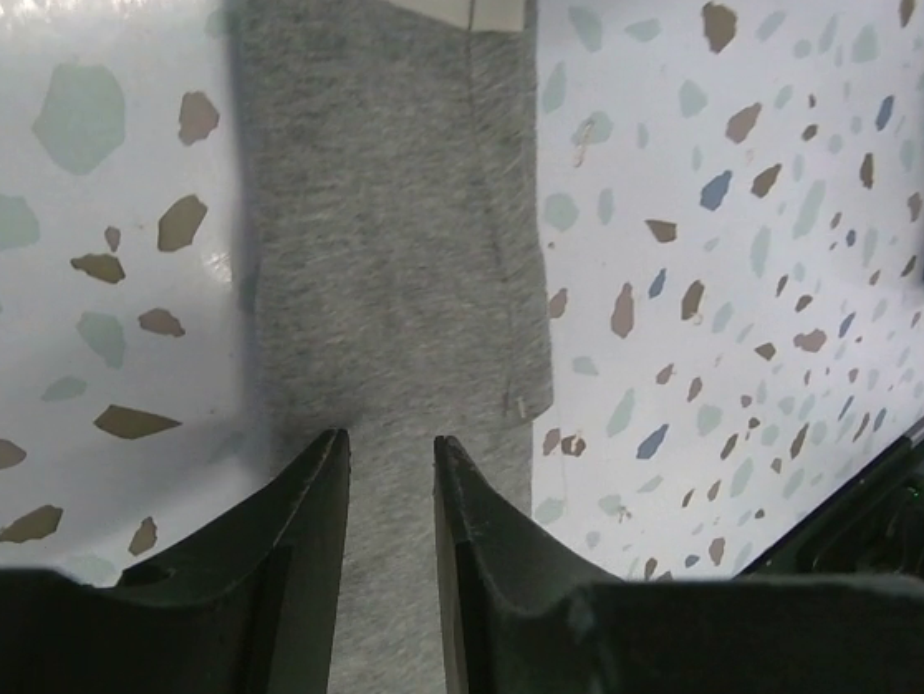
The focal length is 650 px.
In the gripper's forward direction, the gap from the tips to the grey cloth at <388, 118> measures 0.05 metres.
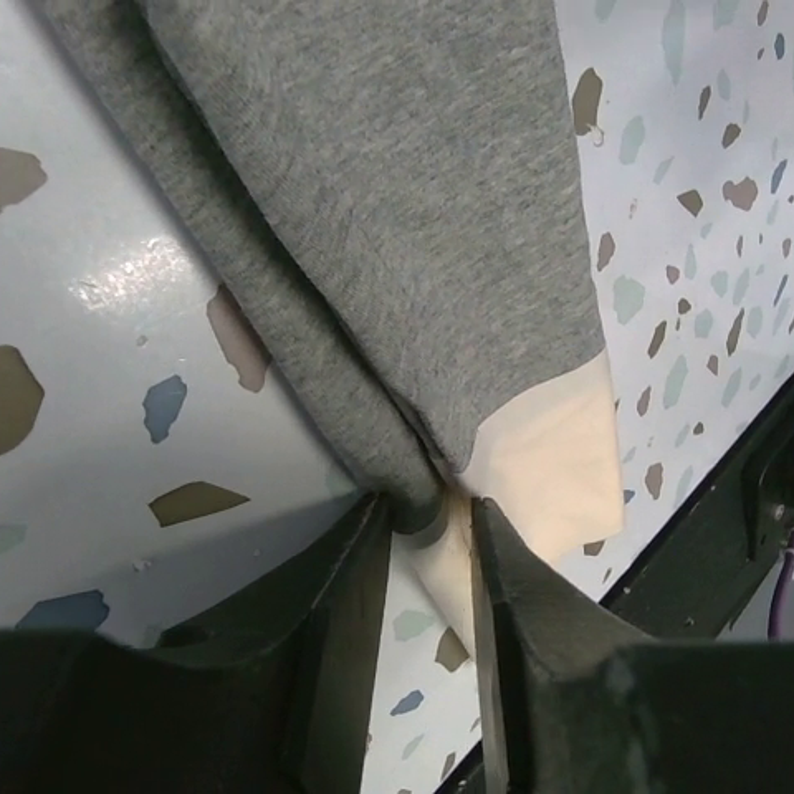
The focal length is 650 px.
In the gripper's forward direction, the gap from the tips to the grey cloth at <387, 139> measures 0.03 metres.
